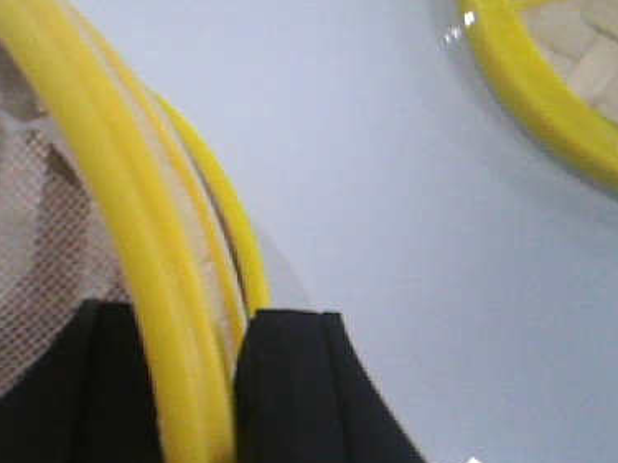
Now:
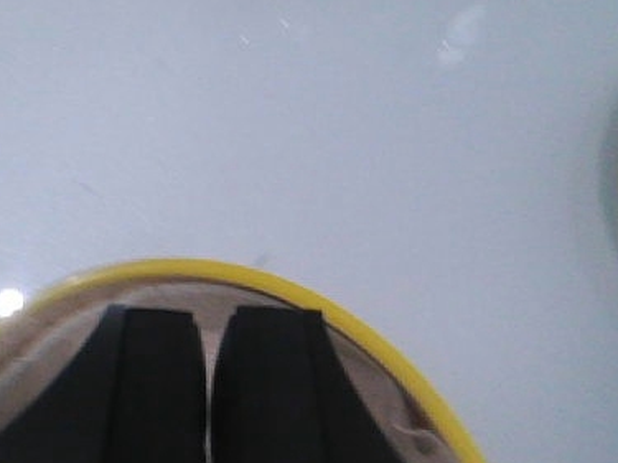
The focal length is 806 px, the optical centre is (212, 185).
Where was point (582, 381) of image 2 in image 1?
[383, 158]
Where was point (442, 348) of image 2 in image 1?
[234, 121]
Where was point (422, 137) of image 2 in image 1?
out of view
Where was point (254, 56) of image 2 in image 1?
out of view
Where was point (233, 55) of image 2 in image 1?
out of view
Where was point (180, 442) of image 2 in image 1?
on the gripper
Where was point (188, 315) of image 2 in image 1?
on the gripper
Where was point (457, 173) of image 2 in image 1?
out of view
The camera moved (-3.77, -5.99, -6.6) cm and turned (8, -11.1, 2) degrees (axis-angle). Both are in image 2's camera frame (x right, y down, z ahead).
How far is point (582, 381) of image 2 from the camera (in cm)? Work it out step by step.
Same point in image 1: (383, 158)
Lens distortion: small
Corrected for the turn = (383, 158) rotated by (-8, 11.1, -2) degrees = (558, 264)
Parallax in y = 264 - 381 = -117 px
Pixels from centre = 264 - 185 = 79 px
Depth = (focal length × move down - pixels from centre × move ahead) / parallax = (806 × (-5.99) - 79 × (-6.6)) / (-117) = (-4827.94 - (-521.4)) / (-117) = -4306.54 / (-117) = 36.8 cm
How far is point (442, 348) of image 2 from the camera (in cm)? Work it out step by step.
Same point in image 1: (234, 121)
Lens distortion: small
Corrected for the turn = (234, 121) rotated by (-8, 11.1, -2) degrees = (393, 230)
Parallax in y = 230 - 348 = -118 px
Pixels from centre = 230 - 185 = 45 px
Depth = (focal length × move down - pixels from centre × move ahead) / parallax = (806 × (-5.99) - 45 × (-6.6)) / (-118) = (-4827.94 - (-297)) / (-118) = -4530.94 / (-118) = 38.4 cm
